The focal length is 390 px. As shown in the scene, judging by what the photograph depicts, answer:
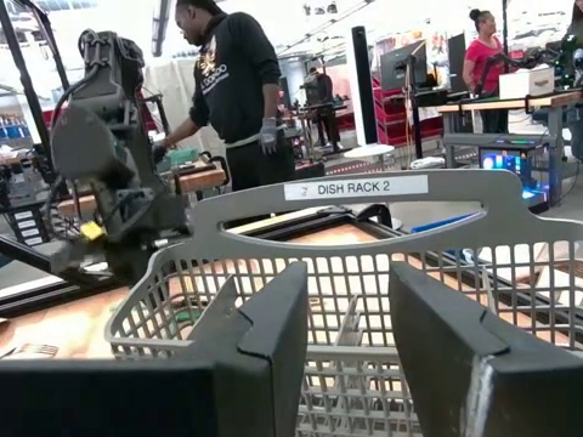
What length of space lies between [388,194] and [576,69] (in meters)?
3.81

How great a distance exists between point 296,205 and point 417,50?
4299mm

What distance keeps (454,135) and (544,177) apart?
0.94 meters

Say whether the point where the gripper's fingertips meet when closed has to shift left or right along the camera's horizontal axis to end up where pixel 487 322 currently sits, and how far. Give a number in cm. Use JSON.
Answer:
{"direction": "right", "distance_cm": 1.8}

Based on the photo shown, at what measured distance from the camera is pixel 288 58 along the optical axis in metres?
4.99

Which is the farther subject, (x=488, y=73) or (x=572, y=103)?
(x=488, y=73)

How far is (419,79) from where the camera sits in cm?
414.4

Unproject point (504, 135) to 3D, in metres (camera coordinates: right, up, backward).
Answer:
(1.813, 0.707, -3.215)

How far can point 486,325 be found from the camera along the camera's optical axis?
0.218 feet

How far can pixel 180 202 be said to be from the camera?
49.2 centimetres

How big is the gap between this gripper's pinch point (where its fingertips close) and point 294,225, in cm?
75.9

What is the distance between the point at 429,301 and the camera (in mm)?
78

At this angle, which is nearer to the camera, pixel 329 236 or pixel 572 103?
pixel 329 236

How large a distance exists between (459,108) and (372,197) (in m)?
3.75

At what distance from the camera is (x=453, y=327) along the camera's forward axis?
0.219 feet

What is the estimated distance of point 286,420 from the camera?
2.80 inches

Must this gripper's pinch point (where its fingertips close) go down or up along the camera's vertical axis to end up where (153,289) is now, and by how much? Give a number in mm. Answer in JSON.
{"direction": "down", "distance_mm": 37}

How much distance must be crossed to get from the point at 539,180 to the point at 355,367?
337.9 centimetres

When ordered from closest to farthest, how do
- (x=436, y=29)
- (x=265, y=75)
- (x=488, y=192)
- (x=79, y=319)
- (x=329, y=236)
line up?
(x=488, y=192) < (x=79, y=319) < (x=329, y=236) < (x=265, y=75) < (x=436, y=29)

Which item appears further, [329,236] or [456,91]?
[456,91]

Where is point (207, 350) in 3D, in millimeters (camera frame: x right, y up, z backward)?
(-13, -21, -62)

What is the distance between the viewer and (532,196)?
292.1cm

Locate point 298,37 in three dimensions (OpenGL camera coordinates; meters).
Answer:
(0.090, 2.278, -4.892)

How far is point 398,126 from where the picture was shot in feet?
16.17

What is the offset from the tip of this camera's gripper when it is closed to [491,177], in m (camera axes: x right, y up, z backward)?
(0.102, 0.042, -0.117)

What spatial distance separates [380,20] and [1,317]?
5013mm

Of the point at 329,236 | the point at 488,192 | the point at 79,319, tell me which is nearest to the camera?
the point at 488,192
